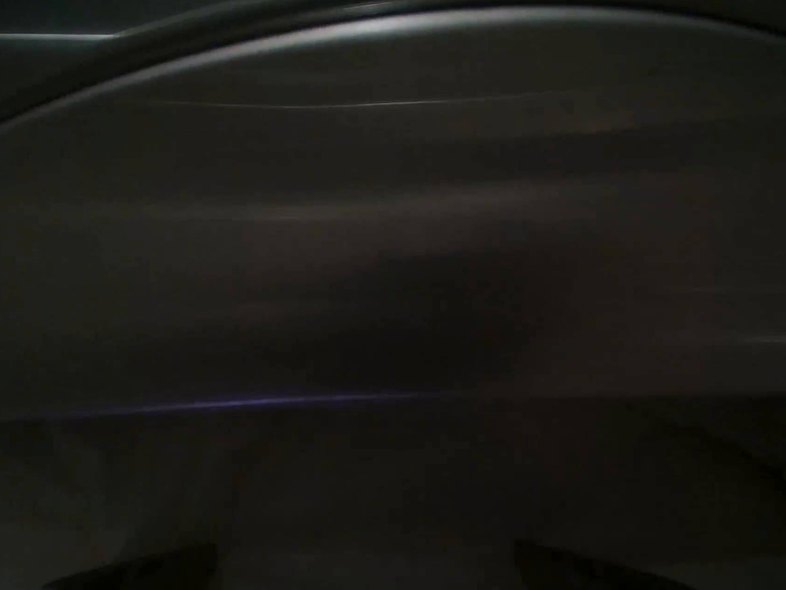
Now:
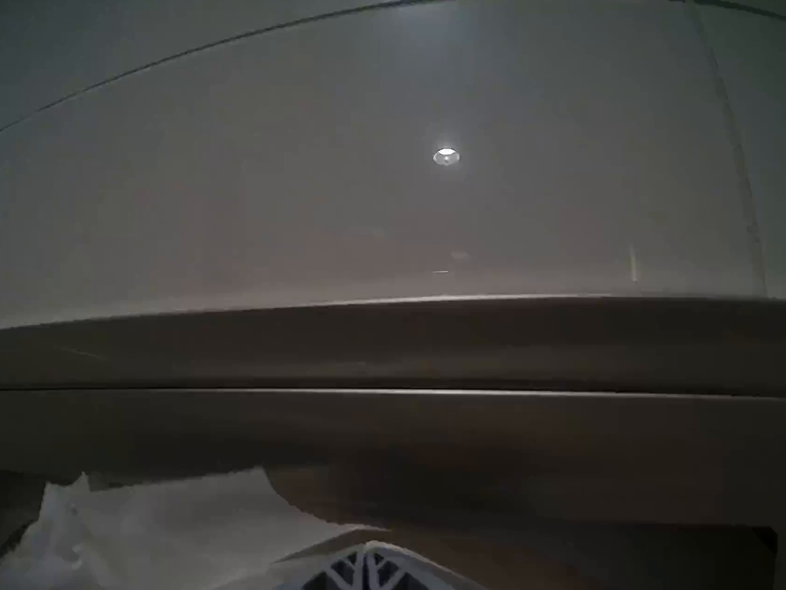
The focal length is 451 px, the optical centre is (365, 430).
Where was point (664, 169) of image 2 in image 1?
out of view
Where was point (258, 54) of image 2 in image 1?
out of view
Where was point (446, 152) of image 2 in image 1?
out of view
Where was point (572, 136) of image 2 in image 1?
out of view
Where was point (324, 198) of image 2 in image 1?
out of view
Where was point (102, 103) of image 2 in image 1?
out of view
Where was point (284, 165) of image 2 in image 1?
out of view
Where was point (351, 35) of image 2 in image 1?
out of view
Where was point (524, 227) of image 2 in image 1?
out of view
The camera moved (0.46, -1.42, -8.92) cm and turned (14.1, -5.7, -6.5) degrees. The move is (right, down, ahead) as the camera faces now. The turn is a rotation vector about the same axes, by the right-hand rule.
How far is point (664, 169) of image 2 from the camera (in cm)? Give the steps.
In image 1: out of view, so can't triangulate
Depth by eye ≈ 11.7 cm
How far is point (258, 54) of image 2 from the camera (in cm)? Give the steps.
In image 1: out of view, so can't triangulate
Depth by eye ≈ 15.6 cm
